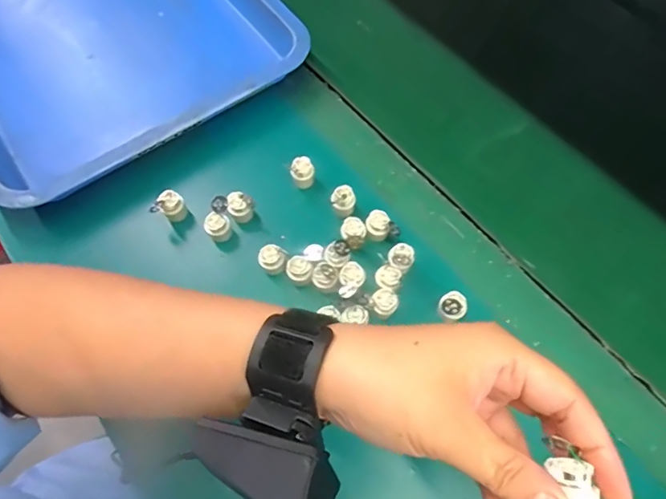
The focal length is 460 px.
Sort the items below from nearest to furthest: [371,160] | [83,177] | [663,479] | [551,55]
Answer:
1. [663,479]
2. [83,177]
3. [371,160]
4. [551,55]

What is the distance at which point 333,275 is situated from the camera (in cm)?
38.8

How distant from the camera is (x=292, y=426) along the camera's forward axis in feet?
0.689

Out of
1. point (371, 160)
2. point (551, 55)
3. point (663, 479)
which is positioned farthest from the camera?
point (551, 55)

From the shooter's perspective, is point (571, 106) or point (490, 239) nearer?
point (490, 239)

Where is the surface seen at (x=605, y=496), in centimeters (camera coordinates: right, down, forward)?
(11.0, 10.1, 18.7)

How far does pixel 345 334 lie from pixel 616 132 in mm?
703

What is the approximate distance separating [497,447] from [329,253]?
22.7 centimetres

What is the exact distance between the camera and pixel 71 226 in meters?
0.442

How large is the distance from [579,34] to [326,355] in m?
0.693

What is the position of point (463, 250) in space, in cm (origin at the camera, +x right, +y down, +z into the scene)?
(12.0, 0.1, 42.4)

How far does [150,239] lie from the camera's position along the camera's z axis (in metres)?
0.492

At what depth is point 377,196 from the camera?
45.1 cm

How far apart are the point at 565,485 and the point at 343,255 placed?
0.784 feet

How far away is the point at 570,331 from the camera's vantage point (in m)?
0.385

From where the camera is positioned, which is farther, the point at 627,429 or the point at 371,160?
the point at 371,160

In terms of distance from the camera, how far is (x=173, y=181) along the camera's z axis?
0.462 meters

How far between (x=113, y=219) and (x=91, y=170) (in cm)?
6.4

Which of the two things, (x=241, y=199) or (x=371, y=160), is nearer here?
(x=241, y=199)

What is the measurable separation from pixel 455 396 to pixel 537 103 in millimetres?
685

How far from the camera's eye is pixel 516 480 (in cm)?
18.4

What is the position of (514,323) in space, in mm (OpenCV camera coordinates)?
(153, 63, 389)

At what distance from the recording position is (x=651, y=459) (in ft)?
1.135
